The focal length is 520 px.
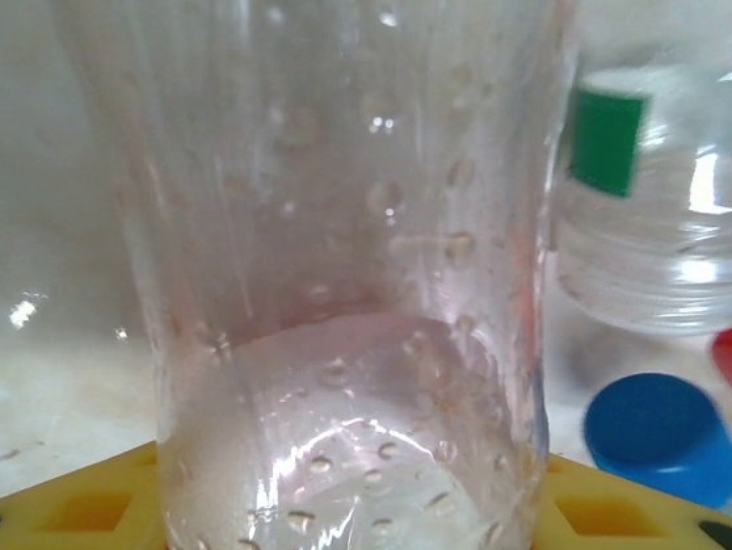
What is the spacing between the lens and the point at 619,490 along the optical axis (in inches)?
2.88

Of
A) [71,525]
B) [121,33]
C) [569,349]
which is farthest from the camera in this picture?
[569,349]

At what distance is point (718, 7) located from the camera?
0.124 metres

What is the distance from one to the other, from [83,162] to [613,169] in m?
0.103

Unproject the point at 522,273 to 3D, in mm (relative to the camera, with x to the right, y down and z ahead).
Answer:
(41, 0, 138)

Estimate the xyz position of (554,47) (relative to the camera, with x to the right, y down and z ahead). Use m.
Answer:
(0.043, -0.052, 0.119)

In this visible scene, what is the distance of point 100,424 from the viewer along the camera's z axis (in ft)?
0.389

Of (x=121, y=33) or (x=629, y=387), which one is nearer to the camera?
(x=121, y=33)

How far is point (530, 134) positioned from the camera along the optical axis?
0.127 meters

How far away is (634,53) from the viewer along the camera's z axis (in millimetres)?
122

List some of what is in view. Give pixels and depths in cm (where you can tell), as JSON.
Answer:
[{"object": "clear bottle", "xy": [353, 286]}, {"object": "blue cap", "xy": [660, 436], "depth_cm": 11.9}, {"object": "green-labelled bottle", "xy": [665, 194], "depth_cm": 9.7}]

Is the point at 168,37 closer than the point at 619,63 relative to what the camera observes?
Yes

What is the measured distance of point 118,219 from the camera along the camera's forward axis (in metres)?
0.105

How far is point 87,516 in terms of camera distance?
70 mm

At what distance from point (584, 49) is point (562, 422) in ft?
0.334

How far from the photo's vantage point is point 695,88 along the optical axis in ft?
0.417

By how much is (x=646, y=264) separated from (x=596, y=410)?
0.144 feet

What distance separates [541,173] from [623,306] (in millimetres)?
42
